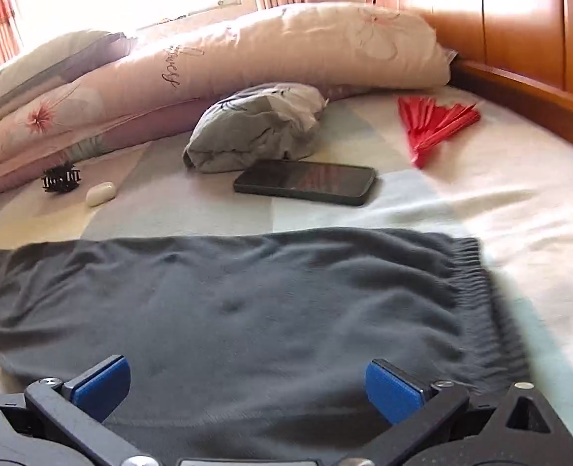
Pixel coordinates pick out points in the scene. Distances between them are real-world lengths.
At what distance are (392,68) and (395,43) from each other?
0.064m

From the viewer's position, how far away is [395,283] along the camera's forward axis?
239 mm

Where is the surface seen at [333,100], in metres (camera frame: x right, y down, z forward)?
(0.102, -0.282, 0.740)

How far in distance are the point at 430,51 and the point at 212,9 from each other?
1.907 meters

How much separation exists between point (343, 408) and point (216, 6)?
2.539 metres

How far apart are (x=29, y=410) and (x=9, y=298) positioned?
363 mm

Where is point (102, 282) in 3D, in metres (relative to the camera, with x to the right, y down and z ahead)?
(-0.170, 0.043, 0.308)

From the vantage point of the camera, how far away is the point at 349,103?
0.706 m

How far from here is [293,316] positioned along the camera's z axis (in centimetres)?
23.5

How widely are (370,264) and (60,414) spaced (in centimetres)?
22.5

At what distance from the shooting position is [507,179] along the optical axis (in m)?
0.359

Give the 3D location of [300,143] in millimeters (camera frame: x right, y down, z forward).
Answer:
(19, -121, 486)

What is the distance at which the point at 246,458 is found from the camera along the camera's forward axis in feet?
0.489

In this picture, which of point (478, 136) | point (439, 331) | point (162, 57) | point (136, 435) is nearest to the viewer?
point (136, 435)

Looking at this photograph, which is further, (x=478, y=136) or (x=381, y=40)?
(x=381, y=40)

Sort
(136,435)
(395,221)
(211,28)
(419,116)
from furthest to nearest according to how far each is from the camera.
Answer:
1. (211,28)
2. (419,116)
3. (395,221)
4. (136,435)

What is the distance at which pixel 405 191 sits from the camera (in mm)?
375

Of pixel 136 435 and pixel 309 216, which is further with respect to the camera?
pixel 309 216

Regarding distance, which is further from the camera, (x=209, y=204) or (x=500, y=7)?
(x=500, y=7)

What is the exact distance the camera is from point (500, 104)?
62.3 centimetres

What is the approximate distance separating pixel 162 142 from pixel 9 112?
466 mm

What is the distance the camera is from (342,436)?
0.151 metres

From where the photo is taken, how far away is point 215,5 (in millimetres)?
2088
